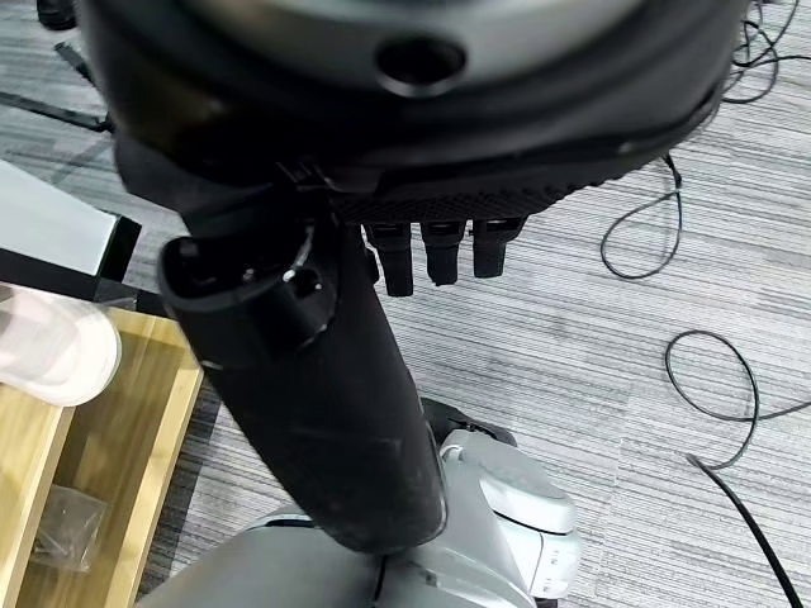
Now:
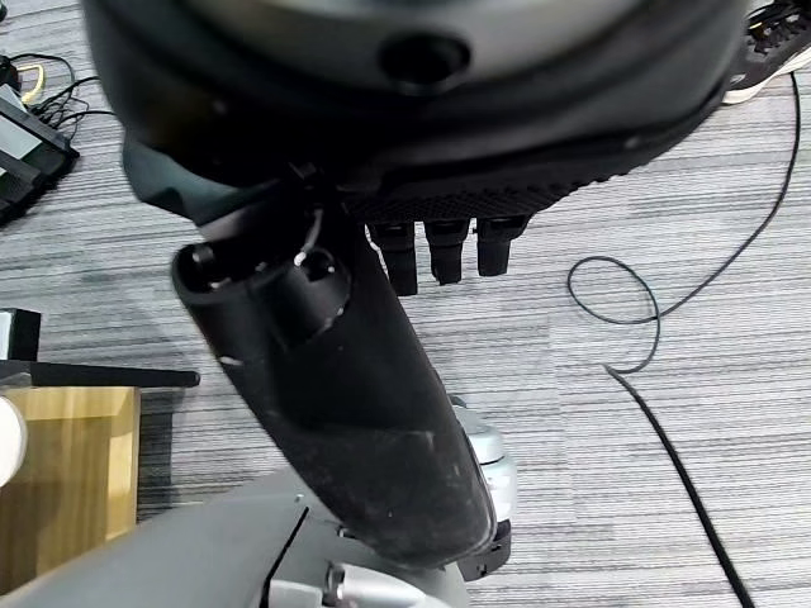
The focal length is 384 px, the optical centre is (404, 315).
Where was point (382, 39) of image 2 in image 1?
on the gripper
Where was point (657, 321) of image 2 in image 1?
[750, 425]
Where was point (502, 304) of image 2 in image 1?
[587, 355]
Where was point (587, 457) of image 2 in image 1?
[626, 539]
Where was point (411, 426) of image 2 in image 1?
on the gripper
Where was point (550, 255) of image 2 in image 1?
[656, 320]
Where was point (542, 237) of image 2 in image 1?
[653, 299]
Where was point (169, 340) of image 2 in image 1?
hidden
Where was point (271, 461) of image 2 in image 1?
hidden
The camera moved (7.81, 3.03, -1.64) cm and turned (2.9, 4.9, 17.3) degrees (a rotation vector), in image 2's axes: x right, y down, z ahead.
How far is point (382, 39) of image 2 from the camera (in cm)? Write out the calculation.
Same point in image 1: it moves with the camera, so can't triangulate
Depth by eye ≈ 4.1 cm
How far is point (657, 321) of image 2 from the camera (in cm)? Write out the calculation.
Same point in image 1: (750, 425)
Lens distortion: small
With the camera's turn undone = (750, 425) rotated by (-2.9, -4.9, -17.3) degrees = (716, 340)
Shift in x = 716 − 657 = 59 px
Pixels from centre = 716 − 404 = 312 px
Depth = (focal length × move right − pixels from centre × move ahead) ÷ shift = (384 × 7.81 − 312 × (-1.64)) ÷ 59 = (2999.04 − (-511.68)) ÷ 59 = 3510.72 ÷ 59 = 59.5 cm
